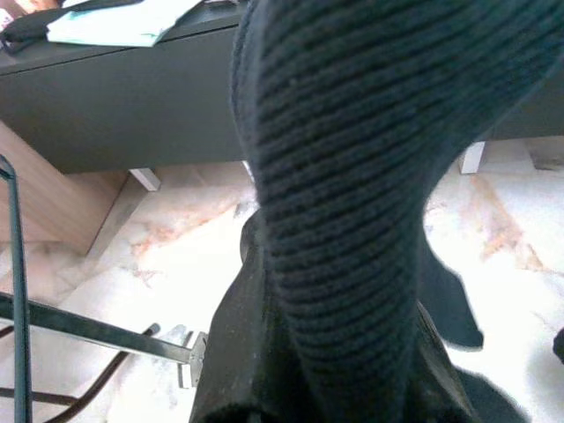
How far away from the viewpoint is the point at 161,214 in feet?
3.539

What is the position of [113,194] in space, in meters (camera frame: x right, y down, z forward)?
(-0.547, -0.063, 1.155)

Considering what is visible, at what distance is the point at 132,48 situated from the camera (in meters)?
0.605

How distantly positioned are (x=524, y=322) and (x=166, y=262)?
32.56 inches

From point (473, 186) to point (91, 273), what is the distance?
105.0cm

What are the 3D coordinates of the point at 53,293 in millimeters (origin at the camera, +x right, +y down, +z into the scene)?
(-648, 229, 1006)

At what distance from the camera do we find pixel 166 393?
0.752 m

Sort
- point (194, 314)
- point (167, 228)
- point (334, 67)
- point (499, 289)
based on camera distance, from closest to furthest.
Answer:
1. point (334, 67)
2. point (499, 289)
3. point (194, 314)
4. point (167, 228)

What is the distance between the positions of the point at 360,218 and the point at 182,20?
606mm

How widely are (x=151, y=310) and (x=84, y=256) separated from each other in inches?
13.46

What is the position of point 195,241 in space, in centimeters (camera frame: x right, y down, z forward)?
(-23.6, 7.6, 98.1)

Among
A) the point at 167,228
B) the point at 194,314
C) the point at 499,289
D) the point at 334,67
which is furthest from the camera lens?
the point at 167,228

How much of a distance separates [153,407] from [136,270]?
1.211 feet

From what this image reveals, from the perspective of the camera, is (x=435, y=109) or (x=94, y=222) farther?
(x=94, y=222)

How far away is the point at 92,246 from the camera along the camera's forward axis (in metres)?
1.081

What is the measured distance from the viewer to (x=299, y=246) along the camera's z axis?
64 millimetres

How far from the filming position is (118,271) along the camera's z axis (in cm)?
99.3

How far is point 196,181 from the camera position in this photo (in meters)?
1.121

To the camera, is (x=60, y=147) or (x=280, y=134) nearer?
(x=280, y=134)

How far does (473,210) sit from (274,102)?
0.877 m

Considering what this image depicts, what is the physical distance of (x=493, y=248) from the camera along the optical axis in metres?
0.755

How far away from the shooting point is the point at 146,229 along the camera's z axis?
3.470ft
